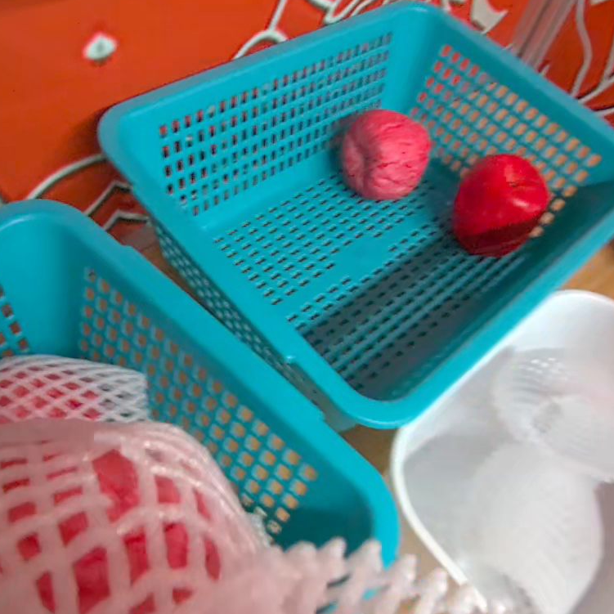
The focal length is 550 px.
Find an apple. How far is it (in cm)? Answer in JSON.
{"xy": [504, 197], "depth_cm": 44.5}
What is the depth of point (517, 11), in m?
0.65
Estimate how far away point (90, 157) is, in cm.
39.3
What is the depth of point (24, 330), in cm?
33.6
